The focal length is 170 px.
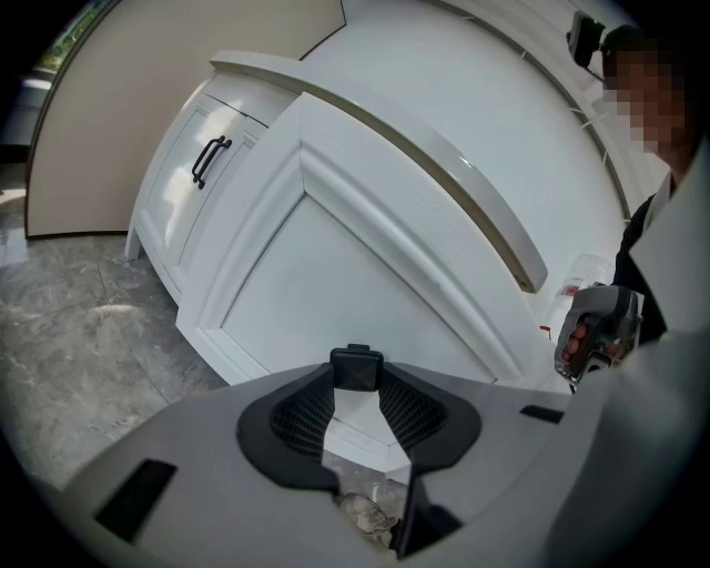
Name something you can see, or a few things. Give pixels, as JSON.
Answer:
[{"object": "small black handle", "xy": [356, 365]}]

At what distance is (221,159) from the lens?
238 millimetres
